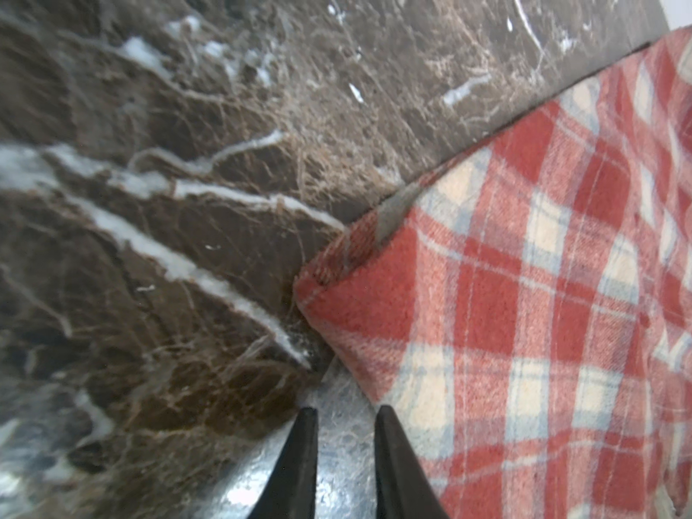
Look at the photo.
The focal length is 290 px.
Looking through the camera, the spot at x=152, y=453 is about 8.1 cm away.
Of the spot at x=617, y=85 and the spot at x=223, y=469, the shallower in depth is the spot at x=223, y=469.
The depth of the spot at x=201, y=165 is 8.7 cm.
Depth comparison of the spot at x=140, y=80 and the spot at x=297, y=351: the farther is the spot at x=297, y=351.
The spot at x=191, y=62 sits 8.5 cm from the camera.
